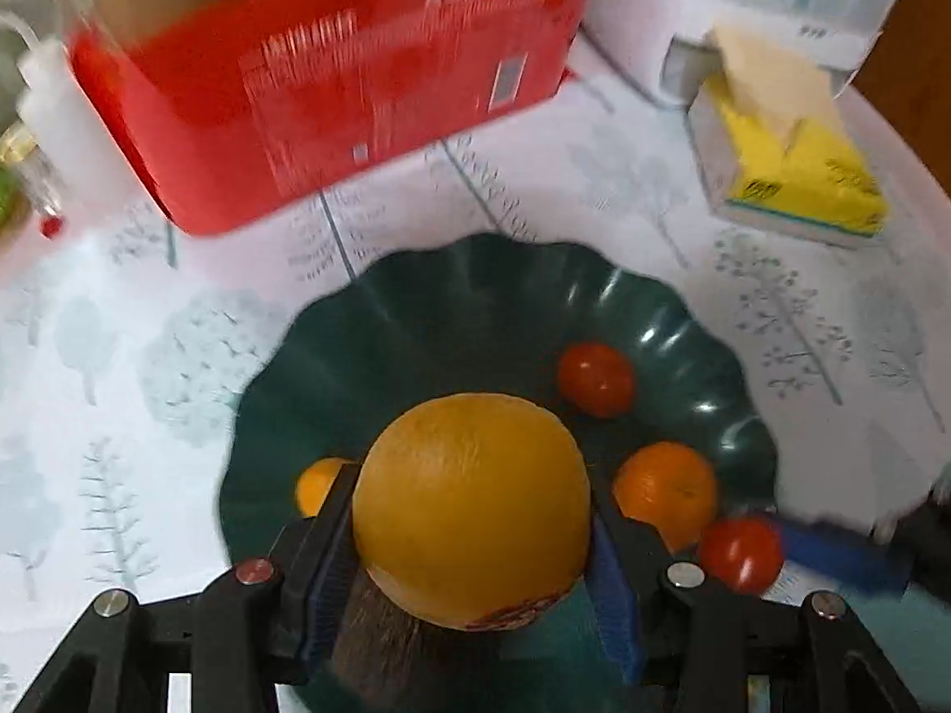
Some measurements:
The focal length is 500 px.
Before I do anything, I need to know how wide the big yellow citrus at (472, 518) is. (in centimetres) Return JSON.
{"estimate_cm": 4.8}
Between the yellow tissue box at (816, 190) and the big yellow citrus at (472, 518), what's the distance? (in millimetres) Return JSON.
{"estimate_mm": 299}
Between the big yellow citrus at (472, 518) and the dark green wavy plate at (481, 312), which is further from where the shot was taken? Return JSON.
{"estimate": "dark green wavy plate"}
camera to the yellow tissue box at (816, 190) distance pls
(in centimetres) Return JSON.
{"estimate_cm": 24.3}
